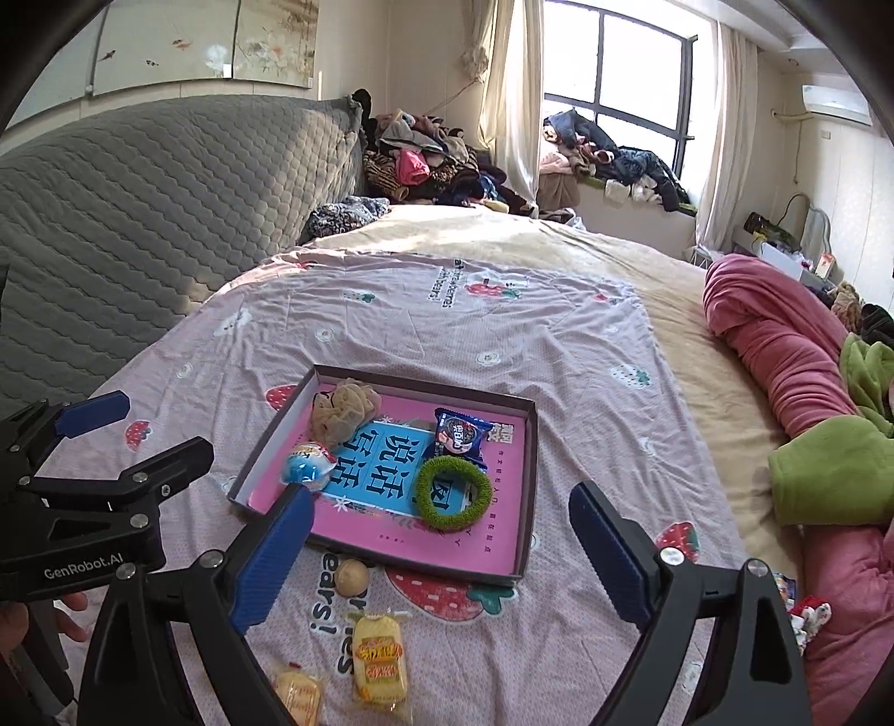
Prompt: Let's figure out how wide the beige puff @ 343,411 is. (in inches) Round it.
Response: 4 in

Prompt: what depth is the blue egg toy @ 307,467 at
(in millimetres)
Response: 307 mm

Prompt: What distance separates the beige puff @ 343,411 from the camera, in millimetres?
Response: 382 mm

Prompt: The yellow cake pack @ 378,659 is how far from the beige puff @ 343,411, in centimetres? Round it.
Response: 27 cm

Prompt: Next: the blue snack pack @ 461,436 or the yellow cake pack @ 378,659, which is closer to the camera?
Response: the yellow cake pack

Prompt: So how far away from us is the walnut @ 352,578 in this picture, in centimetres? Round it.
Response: 26 cm

